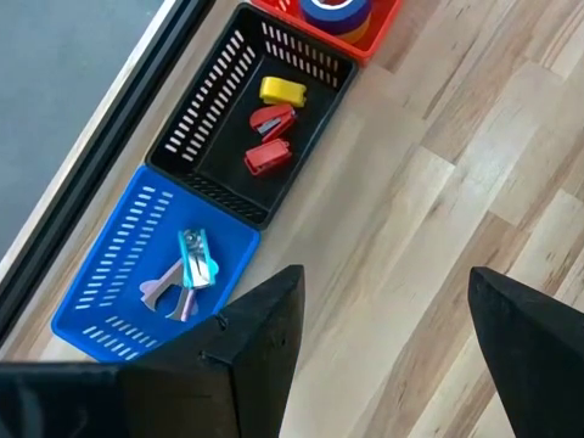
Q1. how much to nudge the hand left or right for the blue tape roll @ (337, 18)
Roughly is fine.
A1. 23 millimetres left

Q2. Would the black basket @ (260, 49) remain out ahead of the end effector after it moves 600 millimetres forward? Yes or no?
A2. No

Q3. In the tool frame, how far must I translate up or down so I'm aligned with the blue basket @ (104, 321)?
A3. 142 millimetres down

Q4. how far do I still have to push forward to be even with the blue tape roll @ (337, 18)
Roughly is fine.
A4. Approximately 257 millimetres

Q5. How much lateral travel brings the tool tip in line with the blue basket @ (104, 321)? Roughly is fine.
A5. 228 millimetres left

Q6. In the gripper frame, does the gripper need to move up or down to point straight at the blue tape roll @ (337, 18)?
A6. Up

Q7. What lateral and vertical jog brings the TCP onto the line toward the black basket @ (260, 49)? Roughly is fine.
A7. 95 millimetres left, 83 millimetres up

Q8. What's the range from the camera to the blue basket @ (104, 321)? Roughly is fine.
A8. Approximately 342 millimetres

